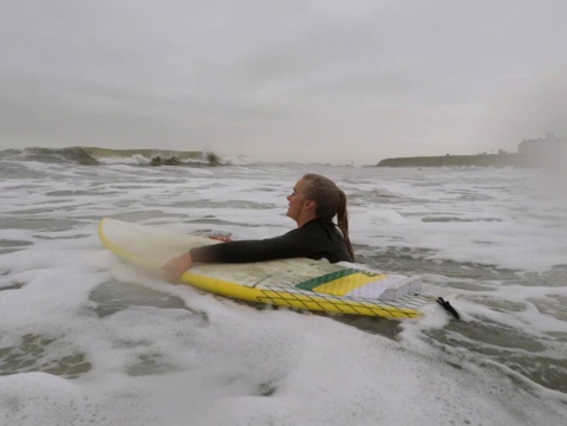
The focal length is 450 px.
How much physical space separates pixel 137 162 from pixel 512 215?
99.7ft

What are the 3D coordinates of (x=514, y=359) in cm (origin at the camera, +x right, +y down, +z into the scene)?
(111, 70, 212)

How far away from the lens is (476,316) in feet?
8.81

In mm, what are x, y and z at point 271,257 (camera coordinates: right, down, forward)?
(-88, 327, 3336)

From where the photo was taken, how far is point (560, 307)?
299 centimetres

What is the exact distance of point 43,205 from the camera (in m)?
8.45

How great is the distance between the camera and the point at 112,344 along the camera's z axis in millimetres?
2305

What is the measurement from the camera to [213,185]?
1491 centimetres

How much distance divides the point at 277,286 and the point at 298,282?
0.15 meters

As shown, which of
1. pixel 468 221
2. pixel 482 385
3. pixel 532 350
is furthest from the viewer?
pixel 468 221

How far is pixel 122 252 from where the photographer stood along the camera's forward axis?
12.8 feet

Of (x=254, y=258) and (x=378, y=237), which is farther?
(x=378, y=237)

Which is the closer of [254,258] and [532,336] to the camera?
[532,336]

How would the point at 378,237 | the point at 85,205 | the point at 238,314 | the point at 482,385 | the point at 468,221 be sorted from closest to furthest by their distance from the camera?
the point at 482,385 → the point at 238,314 → the point at 378,237 → the point at 468,221 → the point at 85,205

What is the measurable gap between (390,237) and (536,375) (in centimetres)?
381

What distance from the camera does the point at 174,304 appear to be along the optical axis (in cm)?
290

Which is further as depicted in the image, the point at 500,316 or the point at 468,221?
the point at 468,221

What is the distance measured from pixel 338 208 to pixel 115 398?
7.22 ft

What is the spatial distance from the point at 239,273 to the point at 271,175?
21.7 m

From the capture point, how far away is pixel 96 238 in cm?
528

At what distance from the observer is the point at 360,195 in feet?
39.9

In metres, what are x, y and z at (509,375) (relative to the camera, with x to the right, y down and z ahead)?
(0.99, 0.71, 1.93)

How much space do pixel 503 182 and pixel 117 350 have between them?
21.1m
